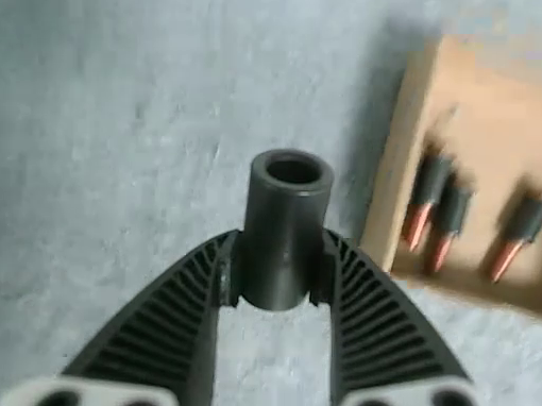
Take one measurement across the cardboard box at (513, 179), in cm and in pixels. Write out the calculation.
Actual size ~ 16.6 cm
Edge pixels: (485, 302), (540, 70)
Apparent size = sqrt((540 - 485)**2 + (302 - 70)**2) = 238 px
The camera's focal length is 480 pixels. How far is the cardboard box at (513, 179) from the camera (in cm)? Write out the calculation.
Distance from the camera = focal length * actual size / apparent size = 480 * 16.6 / 238 = 33.5 cm
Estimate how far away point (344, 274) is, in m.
0.108
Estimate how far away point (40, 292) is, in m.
0.271
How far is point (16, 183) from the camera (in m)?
0.276
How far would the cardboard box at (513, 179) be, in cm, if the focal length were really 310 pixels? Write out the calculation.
Distance from the camera = focal length * actual size / apparent size = 310 * 16.6 / 238 = 21.6 cm
